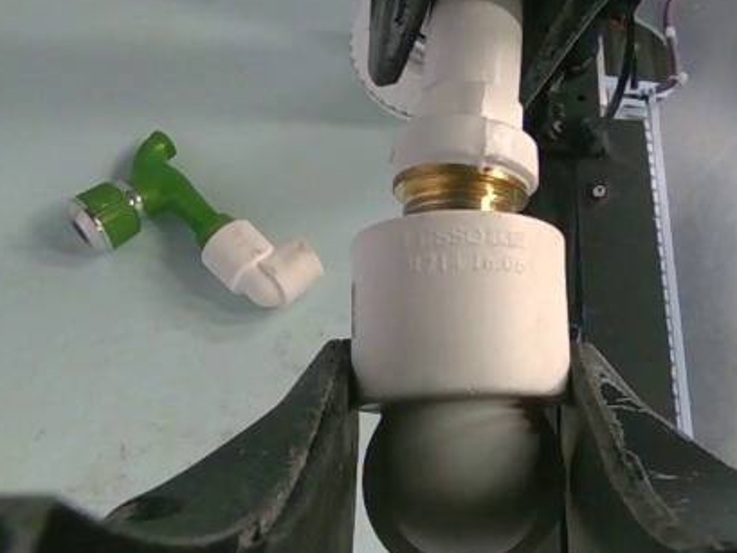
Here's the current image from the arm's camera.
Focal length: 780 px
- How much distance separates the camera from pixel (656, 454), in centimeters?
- Somewhere near 8.7 cm.
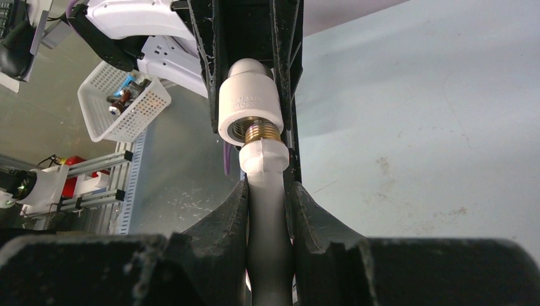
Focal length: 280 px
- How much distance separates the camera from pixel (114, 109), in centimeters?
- Somewhere near 86.3 cm.
